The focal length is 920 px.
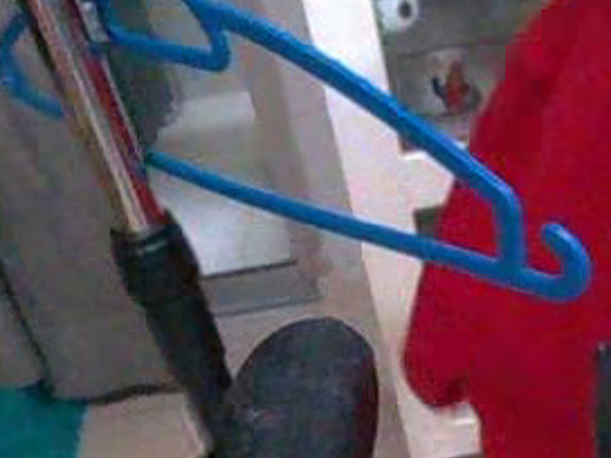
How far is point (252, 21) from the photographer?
30.8cm

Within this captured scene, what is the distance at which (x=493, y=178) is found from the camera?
23.9 centimetres

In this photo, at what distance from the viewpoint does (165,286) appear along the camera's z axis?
15.88 inches

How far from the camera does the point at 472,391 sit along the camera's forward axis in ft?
1.54

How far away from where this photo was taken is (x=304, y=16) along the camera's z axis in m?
0.84

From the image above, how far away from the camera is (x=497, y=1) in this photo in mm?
922

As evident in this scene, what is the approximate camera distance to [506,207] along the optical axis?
240mm

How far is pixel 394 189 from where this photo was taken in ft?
3.00

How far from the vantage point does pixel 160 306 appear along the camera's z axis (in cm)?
40.8
